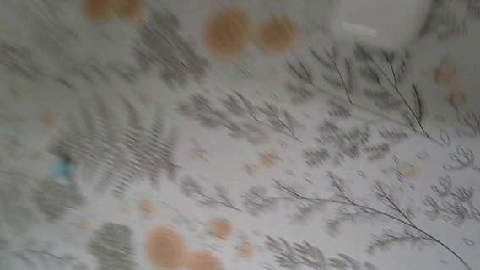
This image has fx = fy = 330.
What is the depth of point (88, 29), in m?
0.331
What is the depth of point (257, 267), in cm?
26.5
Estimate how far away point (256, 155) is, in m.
0.265
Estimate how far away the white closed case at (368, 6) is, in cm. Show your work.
Physical size ≈ 6.0 cm
Opposite edges: (337, 0), (426, 19)
Size in pixels = √((426 − 337)² + (19 − 0)²) = 91 px
Depth = focal length × physical size ÷ size in pixels = 330 × 6.0 ÷ 91 = 21.8 cm
